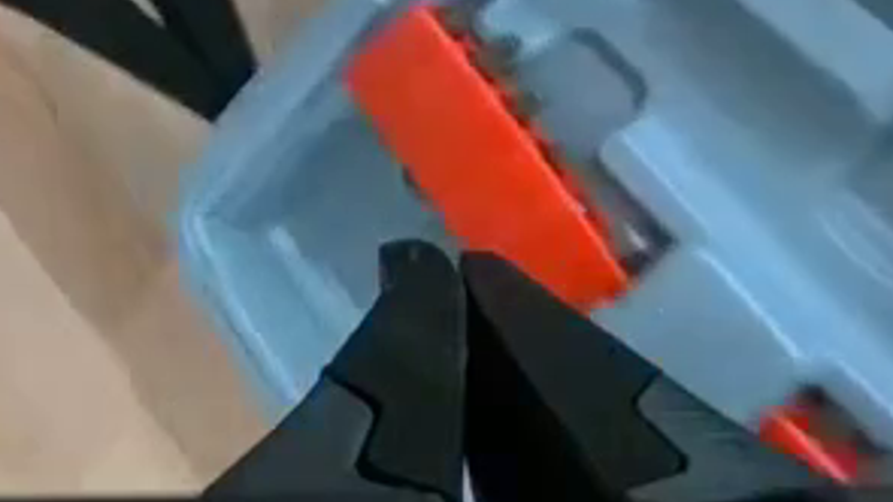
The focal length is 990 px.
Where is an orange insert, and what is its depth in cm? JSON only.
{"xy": [482, 158], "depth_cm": 14.1}
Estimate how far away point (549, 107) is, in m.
0.149
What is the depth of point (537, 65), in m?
0.151
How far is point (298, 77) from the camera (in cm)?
15.6
